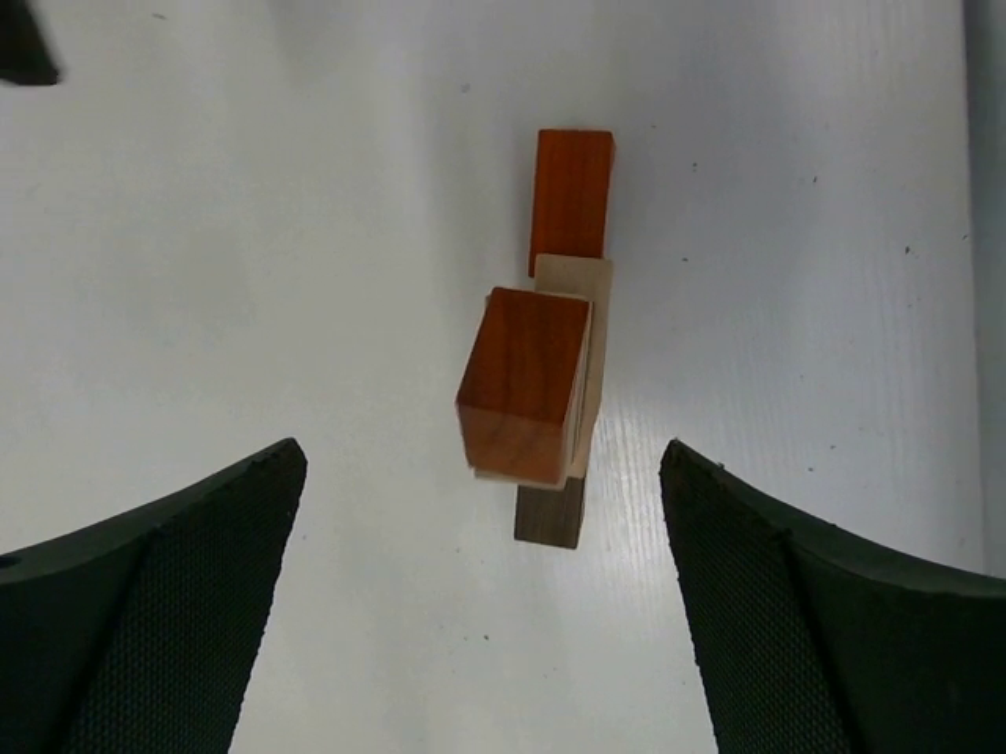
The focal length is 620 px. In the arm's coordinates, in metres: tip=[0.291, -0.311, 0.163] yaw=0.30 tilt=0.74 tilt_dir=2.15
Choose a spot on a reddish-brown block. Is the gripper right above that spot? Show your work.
Reddish-brown block: at (574, 157)
Where the gripper would land: (501, 428)
Offset right in the picture ≈ 0.004 m
Offset up in the picture ≈ 0.088 m
Picture right, in the arm's axes = (cos(yaw), sin(yaw)) = (cos(0.30), sin(0.30)) = (0.955, 0.296)
Picture up, in the arm's axes = (-sin(yaw), cos(yaw)) = (-0.296, 0.955)
Move = offset right * picture right + offset up * picture up = 0.004 * (0.955, 0.296) + 0.088 * (-0.296, 0.955) = (-0.022, 0.085) m
Goal = tip + move = (0.291, -0.311) + (-0.022, 0.085) = (0.269, -0.226) m
Length of the move = sqrt((-0.022)^2 + 0.085^2) = 0.088 m
Lined up (within 0.02 m)? 0.088 >= 0.02, so no
